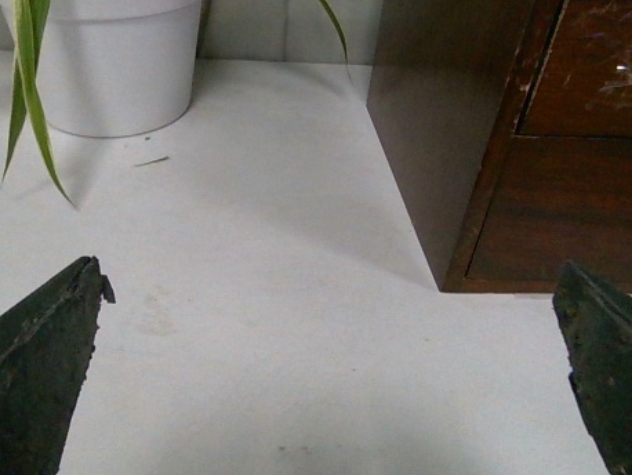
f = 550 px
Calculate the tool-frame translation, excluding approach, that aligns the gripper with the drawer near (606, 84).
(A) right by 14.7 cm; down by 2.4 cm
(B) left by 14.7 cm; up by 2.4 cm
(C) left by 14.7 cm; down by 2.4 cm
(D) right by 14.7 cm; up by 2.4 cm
A
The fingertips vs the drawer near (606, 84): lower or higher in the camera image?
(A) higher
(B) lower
B
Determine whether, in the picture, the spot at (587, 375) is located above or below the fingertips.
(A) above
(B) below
B
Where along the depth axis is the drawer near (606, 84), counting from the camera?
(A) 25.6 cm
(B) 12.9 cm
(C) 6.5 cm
A
